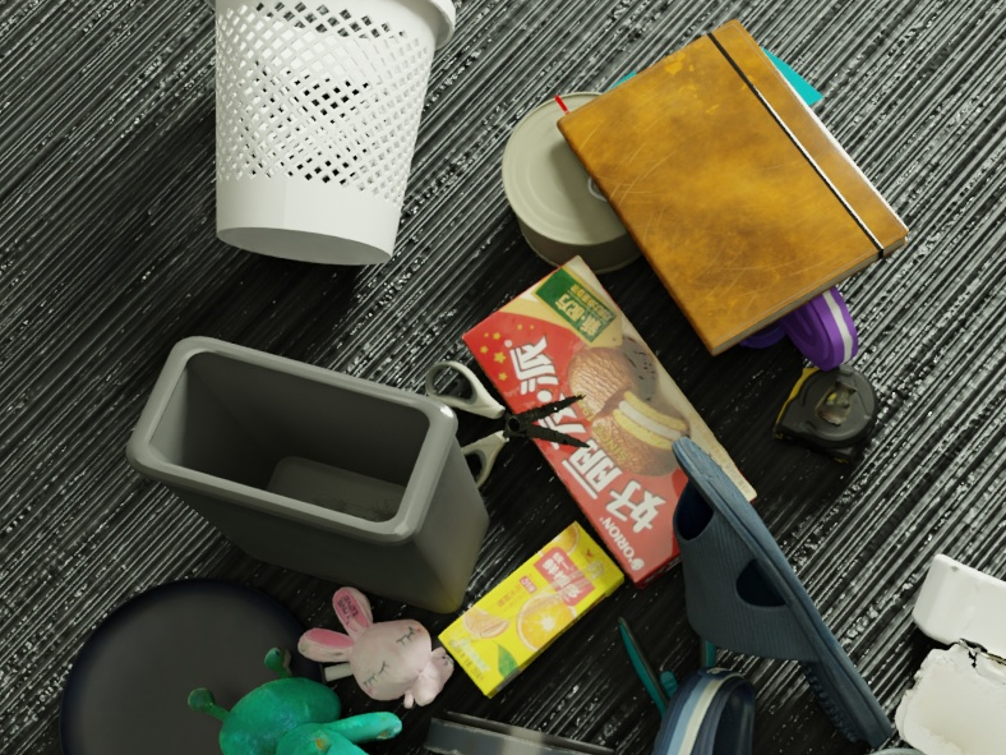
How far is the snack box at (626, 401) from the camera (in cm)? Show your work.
Edge pixels: (496, 310), (675, 561)
Actual size ≈ 23.6 cm
Size in the image = √((675 − 496)² + (561 − 310)²) = 308 px
Focal length ≈ 1170 px
Depth = focal length × actual size ÷ size in the image = 1170 × 23.6 ÷ 308 = 89.6 cm
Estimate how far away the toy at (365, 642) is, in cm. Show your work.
Edge pixels: (309, 629), (430, 703)
Actual size ≈ 10.4 cm
Size in the image = √((430 − 309)² + (703 − 629)²) = 142 px
Depth = focal length × actual size ÷ size in the image = 1170 × 10.4 ÷ 142 = 85.7 cm
